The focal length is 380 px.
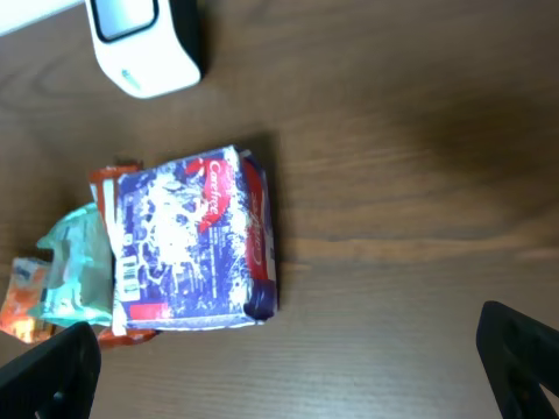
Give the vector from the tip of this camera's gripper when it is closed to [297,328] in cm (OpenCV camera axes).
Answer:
(1.5, 5.6, 19.0)

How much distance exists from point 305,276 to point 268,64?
193 mm

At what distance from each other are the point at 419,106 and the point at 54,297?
338mm

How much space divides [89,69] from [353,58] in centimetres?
31.3

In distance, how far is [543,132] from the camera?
250mm

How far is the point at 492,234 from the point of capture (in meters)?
0.25

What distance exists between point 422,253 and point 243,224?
0.12 meters

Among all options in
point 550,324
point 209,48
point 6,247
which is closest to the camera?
point 550,324

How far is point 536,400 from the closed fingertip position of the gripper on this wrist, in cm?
5.8

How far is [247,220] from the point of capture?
0.26m

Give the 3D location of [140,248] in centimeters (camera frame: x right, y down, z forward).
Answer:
(-10.3, 2.9, 27.9)

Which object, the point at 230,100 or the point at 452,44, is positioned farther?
the point at 230,100

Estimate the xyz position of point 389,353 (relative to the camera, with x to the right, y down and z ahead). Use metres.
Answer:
(0.075, 0.098, 0.258)

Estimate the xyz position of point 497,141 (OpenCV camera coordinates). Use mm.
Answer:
(150, -47, 259)

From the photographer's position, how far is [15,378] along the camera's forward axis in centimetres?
6.7

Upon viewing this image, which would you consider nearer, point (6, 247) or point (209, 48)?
point (209, 48)

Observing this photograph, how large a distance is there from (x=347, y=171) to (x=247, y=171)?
7.8cm

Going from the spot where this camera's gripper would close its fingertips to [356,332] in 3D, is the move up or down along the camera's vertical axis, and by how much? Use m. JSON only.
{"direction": "down", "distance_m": 0.053}

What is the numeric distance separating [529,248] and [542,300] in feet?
0.11

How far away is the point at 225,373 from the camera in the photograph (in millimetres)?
300

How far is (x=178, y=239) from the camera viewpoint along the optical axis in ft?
0.86

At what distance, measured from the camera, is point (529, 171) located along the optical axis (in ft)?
0.81

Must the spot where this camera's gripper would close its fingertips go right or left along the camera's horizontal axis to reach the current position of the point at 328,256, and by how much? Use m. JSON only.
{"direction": "right", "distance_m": 0.038}

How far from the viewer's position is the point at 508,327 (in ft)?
0.27

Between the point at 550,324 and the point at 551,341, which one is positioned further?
the point at 550,324

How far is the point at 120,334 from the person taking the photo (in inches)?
12.44

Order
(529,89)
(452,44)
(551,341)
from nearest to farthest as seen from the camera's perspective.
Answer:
(551,341) → (529,89) → (452,44)
